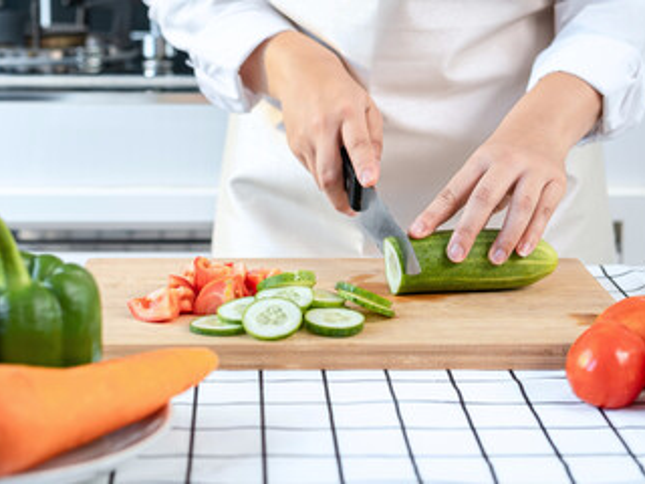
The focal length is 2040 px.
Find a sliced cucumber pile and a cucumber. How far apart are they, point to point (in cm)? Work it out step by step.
Sliced cucumber pile: pixel (293, 309), depth: about 138.6 cm
Cucumber: pixel (466, 269), depth: about 149.5 cm
Difference across the image: about 13.1 cm
Depth difference = 149.5 - 138.6 = 10.9 cm
Distance = sqrt(difference across the image^2 + depth difference^2) = sqrt(13.1^2 + 10.9^2) = 17.0 cm
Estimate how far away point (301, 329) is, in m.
1.394
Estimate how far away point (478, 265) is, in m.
1.501
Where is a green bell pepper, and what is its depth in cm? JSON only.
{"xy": [15, 307], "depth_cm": 114.7}
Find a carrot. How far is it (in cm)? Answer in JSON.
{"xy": [53, 406], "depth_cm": 106.3}
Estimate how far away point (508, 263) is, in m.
1.497
